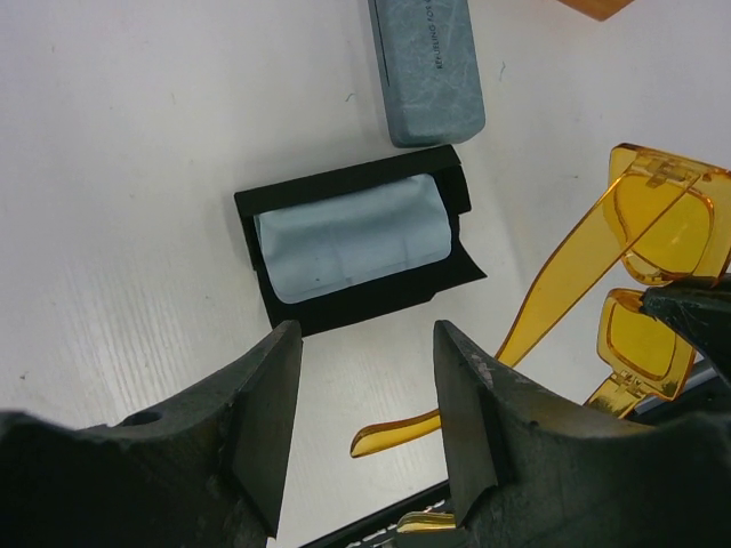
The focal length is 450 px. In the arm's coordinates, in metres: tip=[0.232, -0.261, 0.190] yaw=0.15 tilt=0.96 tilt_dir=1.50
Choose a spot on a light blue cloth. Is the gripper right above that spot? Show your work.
Light blue cloth: at (328, 246)
Where the gripper would land: (298, 313)
Offset right in the picture ≈ 0.022 m
Offset up in the picture ≈ 0.046 m
Picture right, in the arm's axes = (cos(yaw), sin(yaw)) = (cos(0.15), sin(0.15)) = (0.989, 0.149)
Picture up, in the arm's axes = (-sin(yaw), cos(yaw)) = (-0.149, 0.989)
Move = offset right × picture right + offset up × picture up = 0.022 × (0.989, 0.149) + 0.046 × (-0.149, 0.989) = (0.015, 0.049) m
Goal = tip + move = (0.232, -0.261) + (0.015, 0.049) = (0.247, -0.212) m
Length of the move = √(0.015² + 0.049²) = 0.051 m
Lined up (within 0.02 m)? 0.051 ≥ 0.02, so no
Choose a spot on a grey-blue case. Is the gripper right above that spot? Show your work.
Grey-blue case: at (425, 40)
Where the gripper would land: (298, 313)
Offset right in the picture ≈ 0.086 m
Offset up in the picture ≈ 0.190 m
Picture right, in the arm's axes = (cos(yaw), sin(yaw)) = (cos(0.15), sin(0.15)) = (0.989, 0.149)
Picture up, in the arm's axes = (-sin(yaw), cos(yaw)) = (-0.149, 0.989)
Move = offset right × picture right + offset up × picture up = 0.086 × (0.989, 0.149) + 0.190 × (-0.149, 0.989) = (0.057, 0.201) m
Goal = tip + move = (0.232, -0.261) + (0.057, 0.201) = (0.289, -0.060) m
Length of the move = √(0.057² + 0.201²) = 0.209 m
Lined up (within 0.02 m)? 0.209 ≥ 0.02, so no
